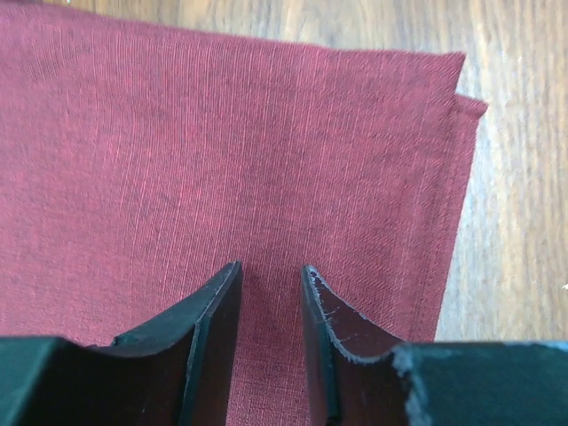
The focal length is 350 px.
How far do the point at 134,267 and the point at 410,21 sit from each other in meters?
0.171

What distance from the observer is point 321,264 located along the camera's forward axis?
156 millimetres

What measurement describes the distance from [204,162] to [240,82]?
41 mm

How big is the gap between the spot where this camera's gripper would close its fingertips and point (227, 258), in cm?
2.3

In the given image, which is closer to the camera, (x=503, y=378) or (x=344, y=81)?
(x=503, y=378)

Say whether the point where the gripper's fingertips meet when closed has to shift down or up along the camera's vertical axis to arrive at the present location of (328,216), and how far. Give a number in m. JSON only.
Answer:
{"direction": "up", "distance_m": 0.024}

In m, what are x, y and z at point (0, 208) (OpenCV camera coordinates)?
(-0.141, -0.004, 0.167)

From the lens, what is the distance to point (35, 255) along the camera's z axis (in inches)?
6.53

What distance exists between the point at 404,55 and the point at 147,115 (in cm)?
12.1

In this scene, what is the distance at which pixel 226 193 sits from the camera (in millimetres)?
160

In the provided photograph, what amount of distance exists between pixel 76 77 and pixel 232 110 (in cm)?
7.8

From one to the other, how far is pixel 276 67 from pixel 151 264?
0.108m

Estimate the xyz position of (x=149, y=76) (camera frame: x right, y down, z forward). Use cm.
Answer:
(-6.6, -6.5, 16.1)

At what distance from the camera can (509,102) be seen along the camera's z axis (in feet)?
0.505

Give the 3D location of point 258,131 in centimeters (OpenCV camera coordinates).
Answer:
(-1.4, -3.9, 15.9)

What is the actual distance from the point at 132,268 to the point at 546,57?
0.694 feet

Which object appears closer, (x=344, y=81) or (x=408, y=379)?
(x=408, y=379)

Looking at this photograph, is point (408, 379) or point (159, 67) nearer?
point (408, 379)

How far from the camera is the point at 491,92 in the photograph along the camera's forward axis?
0.507 feet

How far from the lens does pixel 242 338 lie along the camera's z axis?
0.157 m

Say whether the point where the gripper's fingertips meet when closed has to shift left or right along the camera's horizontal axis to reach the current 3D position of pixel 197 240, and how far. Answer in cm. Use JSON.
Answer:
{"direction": "left", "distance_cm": 3.5}

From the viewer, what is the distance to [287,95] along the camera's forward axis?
6.20 inches

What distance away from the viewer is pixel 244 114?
15.9 cm

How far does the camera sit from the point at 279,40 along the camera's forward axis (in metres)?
0.162

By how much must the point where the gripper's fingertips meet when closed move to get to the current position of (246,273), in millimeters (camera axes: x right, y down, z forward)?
(-12, 2, 9)
